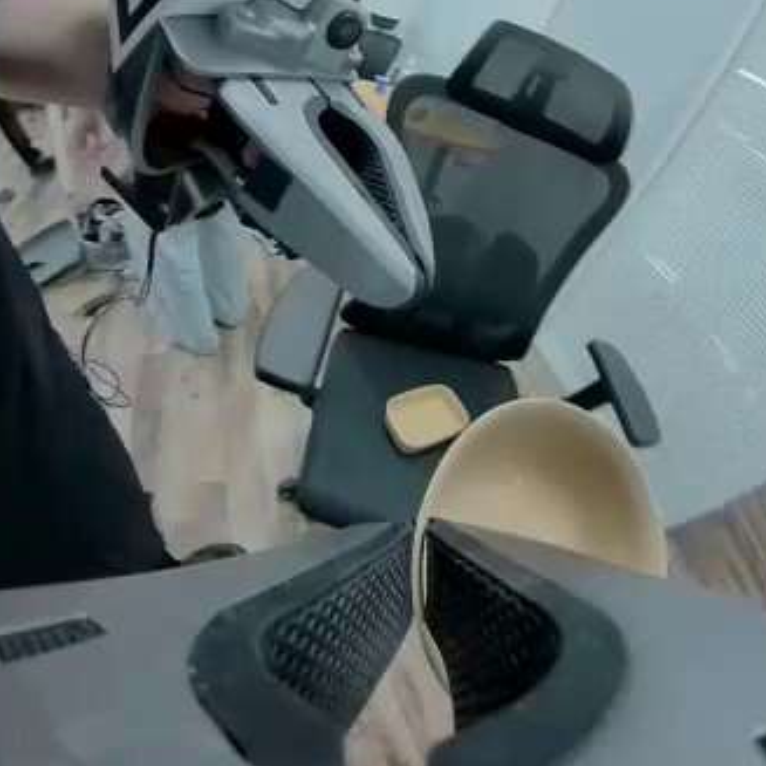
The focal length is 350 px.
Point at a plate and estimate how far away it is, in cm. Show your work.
Location: (425, 418)
Edges: (416, 389), (435, 445)
Size in the image = sqrt((435 - 416)^2 + (445 - 389)^2) = 59 px
True size: about 12.5 cm
Distance from the camera = focal length * true size / size in the image = 350 * 12.5 / 59 = 74.2 cm
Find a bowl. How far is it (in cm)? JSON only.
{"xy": [546, 469], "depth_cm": 13.8}
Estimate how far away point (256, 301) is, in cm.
141.9
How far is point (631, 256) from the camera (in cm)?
135.1
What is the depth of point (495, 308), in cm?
81.8
